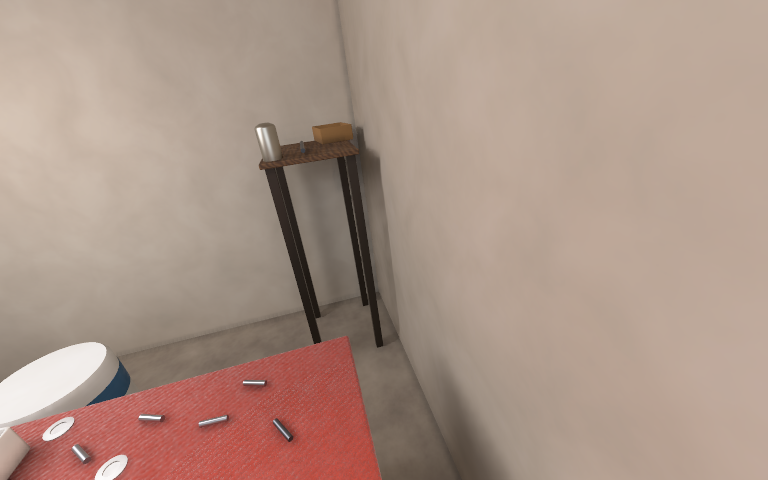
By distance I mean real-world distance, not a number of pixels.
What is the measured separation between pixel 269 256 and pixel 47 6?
158.4 centimetres

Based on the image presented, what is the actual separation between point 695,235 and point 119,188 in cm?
235.5

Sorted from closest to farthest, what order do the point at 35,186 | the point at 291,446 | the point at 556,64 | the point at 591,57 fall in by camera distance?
the point at 591,57 < the point at 556,64 < the point at 291,446 < the point at 35,186

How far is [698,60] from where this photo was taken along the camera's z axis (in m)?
0.26

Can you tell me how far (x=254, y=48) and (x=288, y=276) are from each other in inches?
56.54

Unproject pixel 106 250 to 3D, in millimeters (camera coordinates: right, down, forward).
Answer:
(-1695, 64, 1880)

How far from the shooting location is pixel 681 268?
31.1 centimetres

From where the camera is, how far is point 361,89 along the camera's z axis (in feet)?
5.14

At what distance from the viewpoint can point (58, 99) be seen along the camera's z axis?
1.54 m

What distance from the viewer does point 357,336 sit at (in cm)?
209.4

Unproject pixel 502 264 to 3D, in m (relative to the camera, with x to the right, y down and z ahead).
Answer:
(0.244, 0.050, 0.633)

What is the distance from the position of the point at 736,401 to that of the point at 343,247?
2096mm

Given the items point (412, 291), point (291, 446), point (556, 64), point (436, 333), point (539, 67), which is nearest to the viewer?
point (556, 64)

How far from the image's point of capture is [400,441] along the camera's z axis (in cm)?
144.7

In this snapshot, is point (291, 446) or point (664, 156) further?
point (291, 446)

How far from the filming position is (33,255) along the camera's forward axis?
70.51 inches

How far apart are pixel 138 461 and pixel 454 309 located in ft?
2.94

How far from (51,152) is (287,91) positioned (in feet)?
4.16

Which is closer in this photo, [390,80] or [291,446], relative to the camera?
[291,446]

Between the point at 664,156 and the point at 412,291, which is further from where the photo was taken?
the point at 412,291

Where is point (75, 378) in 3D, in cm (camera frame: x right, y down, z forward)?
(-119.1, 53.5, 118.8)

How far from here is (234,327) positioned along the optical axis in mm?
2321

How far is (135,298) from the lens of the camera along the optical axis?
204.3 cm
